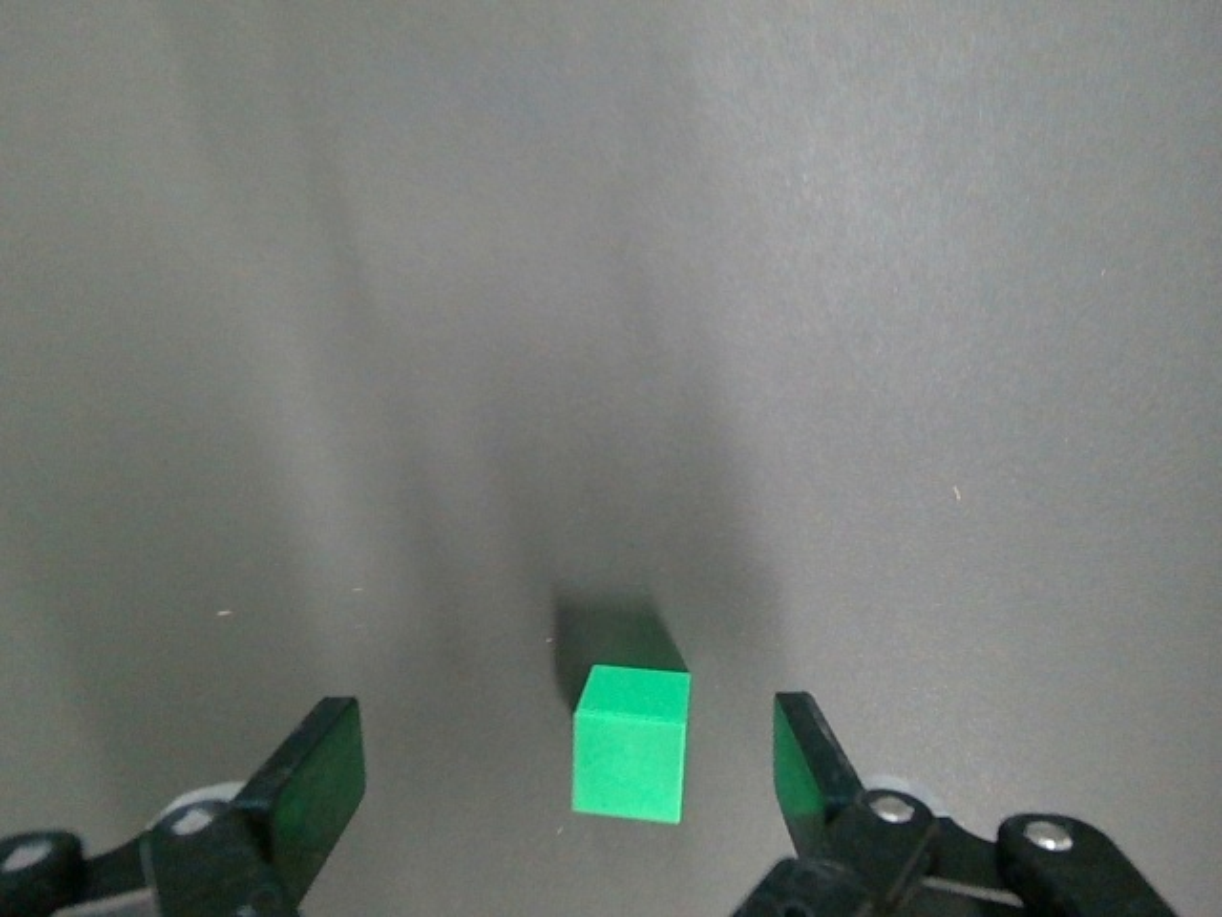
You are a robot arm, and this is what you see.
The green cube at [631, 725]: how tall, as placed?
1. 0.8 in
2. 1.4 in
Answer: 2
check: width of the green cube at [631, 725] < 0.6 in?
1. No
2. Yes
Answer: 1
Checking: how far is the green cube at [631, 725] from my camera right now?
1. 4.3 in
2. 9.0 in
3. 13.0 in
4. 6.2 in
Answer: 2
